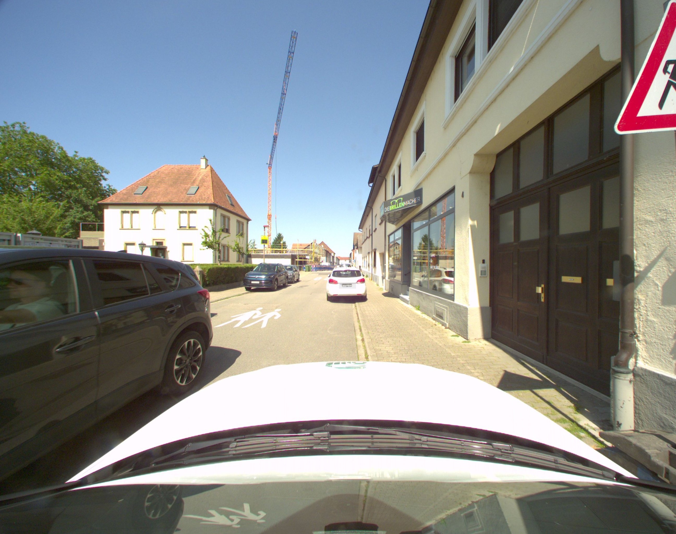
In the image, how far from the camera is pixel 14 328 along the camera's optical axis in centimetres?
157

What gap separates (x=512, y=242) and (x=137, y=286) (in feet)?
17.4

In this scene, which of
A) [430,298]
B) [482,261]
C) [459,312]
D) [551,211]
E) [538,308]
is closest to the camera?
[551,211]

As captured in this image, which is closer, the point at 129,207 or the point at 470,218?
the point at 470,218

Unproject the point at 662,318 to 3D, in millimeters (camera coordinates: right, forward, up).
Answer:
(2437, 1929, -399)

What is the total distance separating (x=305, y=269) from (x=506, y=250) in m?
38.9

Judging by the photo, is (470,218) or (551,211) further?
(470,218)

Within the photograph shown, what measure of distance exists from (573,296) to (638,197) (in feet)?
4.93

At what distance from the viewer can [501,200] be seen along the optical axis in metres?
4.58

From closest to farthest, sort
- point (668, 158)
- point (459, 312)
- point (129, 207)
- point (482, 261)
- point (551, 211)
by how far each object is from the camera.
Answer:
point (668, 158)
point (551, 211)
point (482, 261)
point (459, 312)
point (129, 207)

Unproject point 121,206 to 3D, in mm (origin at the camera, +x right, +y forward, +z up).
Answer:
(-23780, 27229, 6289)

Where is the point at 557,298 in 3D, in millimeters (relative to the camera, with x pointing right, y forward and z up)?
(2917, 3433, -441)

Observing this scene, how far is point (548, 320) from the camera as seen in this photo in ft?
11.7

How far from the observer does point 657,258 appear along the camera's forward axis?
77.5 inches

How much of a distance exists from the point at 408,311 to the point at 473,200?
13.8ft

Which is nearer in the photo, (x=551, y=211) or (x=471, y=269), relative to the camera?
(x=551, y=211)

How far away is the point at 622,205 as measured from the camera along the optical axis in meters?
2.20

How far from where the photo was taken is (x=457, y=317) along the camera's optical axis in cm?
540

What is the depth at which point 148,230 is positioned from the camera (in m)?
27.2

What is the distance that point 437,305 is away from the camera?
6.57 metres

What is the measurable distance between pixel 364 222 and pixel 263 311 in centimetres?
2693

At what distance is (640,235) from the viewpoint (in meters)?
2.08

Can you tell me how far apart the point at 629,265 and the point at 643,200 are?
53 cm
